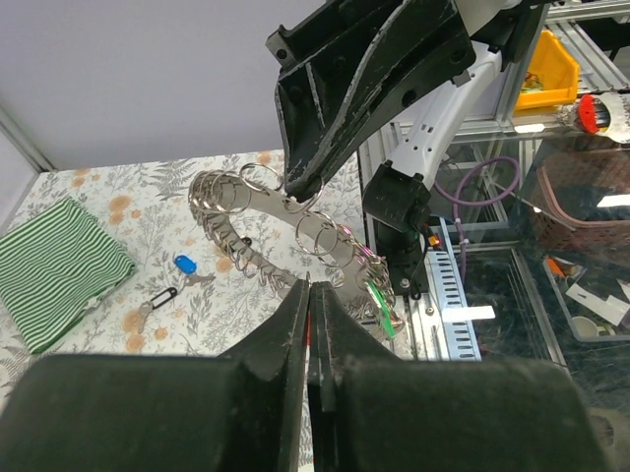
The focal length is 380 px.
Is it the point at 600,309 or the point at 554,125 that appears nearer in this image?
the point at 600,309

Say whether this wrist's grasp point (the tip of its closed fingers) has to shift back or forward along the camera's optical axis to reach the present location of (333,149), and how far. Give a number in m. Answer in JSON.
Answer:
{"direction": "forward", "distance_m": 0.035}

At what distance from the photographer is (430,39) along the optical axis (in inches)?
7.42

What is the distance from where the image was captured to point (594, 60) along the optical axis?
2.884 feet

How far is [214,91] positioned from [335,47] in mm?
624

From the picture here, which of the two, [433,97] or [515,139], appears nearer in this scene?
[433,97]

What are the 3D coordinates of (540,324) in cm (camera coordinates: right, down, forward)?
(30.5, 11.3, 51.8)

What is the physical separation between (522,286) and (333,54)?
485 mm

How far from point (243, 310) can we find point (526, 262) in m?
0.436

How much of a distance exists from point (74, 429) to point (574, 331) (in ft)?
1.996

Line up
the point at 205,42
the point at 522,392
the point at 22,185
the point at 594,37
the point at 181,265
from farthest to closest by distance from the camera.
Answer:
the point at 594,37 > the point at 22,185 > the point at 205,42 > the point at 181,265 > the point at 522,392

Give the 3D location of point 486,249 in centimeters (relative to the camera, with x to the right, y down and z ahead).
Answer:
(26.6, 1.3, 59.9)

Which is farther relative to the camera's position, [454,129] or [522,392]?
[454,129]

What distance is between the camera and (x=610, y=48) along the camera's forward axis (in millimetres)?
1154

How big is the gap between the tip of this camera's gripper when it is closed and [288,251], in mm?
491

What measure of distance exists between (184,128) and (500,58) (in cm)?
61.9

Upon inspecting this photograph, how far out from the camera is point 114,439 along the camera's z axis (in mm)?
29

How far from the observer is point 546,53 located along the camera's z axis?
82.4cm

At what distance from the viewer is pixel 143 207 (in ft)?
2.426

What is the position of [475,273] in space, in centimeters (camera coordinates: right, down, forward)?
(23.9, 4.9, 57.5)

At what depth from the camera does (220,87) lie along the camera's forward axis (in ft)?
2.451

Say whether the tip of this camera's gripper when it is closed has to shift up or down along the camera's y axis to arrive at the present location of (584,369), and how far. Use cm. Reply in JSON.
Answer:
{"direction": "down", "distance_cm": 14.3}

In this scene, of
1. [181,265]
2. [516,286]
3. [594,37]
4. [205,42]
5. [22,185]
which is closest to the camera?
[516,286]

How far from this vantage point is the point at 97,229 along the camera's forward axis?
2.278 feet

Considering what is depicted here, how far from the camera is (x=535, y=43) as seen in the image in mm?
653

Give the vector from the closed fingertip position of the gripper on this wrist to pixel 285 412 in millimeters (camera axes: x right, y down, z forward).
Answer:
(0, 4, -99)

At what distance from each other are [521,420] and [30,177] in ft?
3.484
